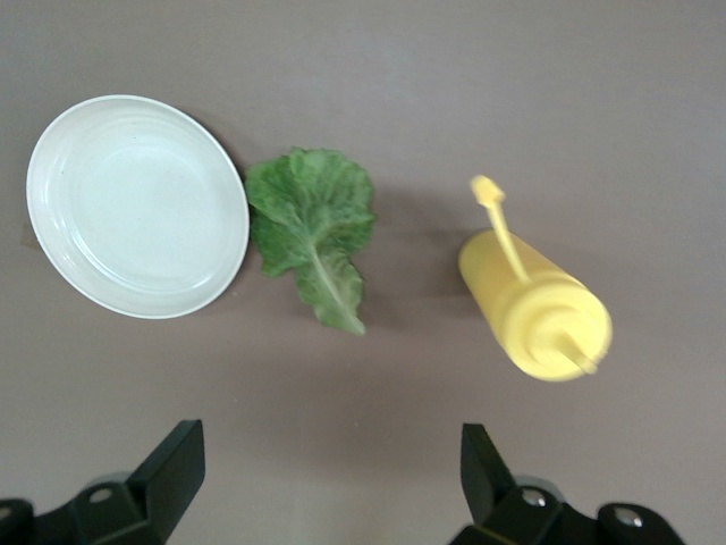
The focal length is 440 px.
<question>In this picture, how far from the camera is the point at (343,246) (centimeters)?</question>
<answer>41.0 centimetres</answer>
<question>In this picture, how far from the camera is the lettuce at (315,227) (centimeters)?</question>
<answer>39.2 centimetres</answer>
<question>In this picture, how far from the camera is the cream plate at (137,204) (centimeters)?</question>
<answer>40.5 centimetres</answer>
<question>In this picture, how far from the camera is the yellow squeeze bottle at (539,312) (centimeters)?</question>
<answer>25.1 centimetres</answer>
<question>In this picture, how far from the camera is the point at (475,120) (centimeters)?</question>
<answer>38.0 centimetres</answer>
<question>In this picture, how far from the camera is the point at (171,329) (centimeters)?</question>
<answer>44.7 centimetres</answer>
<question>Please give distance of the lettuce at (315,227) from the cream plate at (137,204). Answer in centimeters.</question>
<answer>16.9 centimetres</answer>
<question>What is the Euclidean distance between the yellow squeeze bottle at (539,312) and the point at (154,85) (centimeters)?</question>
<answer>36.4 centimetres</answer>
